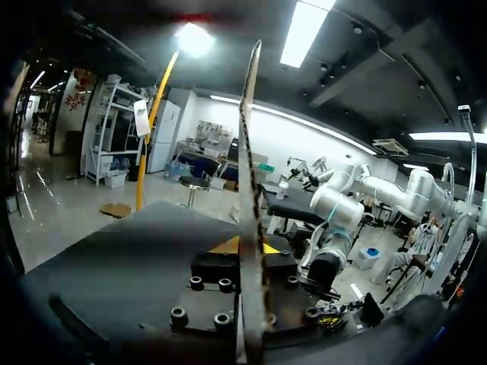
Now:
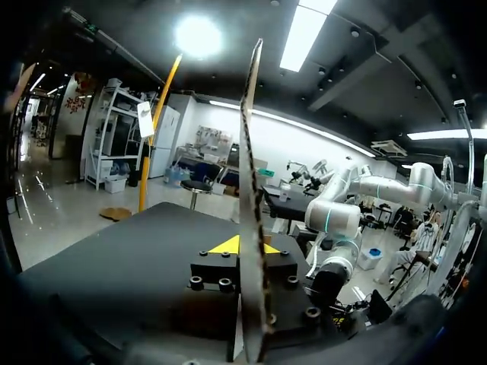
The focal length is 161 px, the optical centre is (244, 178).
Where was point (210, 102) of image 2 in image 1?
[211, 96]
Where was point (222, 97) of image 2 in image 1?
[223, 92]
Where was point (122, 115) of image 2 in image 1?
[122, 111]
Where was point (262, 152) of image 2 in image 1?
[262, 147]
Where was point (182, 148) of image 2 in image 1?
[182, 143]
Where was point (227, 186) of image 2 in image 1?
[227, 181]
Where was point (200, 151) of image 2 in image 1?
[200, 146]
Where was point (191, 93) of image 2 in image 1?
[191, 87]
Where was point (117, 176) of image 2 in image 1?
[117, 171]
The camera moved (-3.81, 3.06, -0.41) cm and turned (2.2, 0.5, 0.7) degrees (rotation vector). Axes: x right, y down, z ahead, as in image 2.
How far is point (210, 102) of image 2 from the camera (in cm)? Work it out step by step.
In image 1: (211, 96)
Lens distortion: too large to triangulate
Depth ≈ 474.8 cm
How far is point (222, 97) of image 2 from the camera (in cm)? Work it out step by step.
In image 1: (223, 92)
Lens distortion: too large to triangulate
Depth ≈ 449.7 cm
